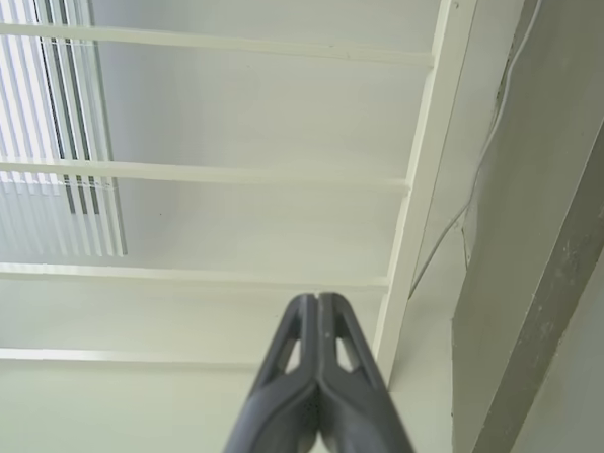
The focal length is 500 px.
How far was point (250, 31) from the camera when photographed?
842 mm

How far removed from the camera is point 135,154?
94.3cm

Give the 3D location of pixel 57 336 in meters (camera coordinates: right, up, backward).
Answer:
(-0.498, -0.226, -0.992)

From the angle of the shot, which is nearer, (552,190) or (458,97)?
(552,190)

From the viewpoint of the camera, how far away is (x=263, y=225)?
1.077 metres

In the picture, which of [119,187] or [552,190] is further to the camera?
[119,187]

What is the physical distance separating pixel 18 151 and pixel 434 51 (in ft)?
2.259

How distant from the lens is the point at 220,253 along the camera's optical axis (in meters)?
1.053

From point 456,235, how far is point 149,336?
686 millimetres

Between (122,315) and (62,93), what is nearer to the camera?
(62,93)

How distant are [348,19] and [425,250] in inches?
19.20

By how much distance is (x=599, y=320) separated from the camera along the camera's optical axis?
2.279 feet

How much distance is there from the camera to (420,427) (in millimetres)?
995

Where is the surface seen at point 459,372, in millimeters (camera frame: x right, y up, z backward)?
(326, -301, -996)

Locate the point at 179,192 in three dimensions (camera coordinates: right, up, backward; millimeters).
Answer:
(-254, 70, -1047)

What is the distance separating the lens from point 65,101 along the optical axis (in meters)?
0.809

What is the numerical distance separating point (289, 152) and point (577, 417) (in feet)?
2.174

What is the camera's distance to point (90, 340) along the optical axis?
0.993 metres

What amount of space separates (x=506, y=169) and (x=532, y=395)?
394 mm

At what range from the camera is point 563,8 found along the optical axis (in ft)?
2.358

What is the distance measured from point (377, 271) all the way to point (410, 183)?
329 mm
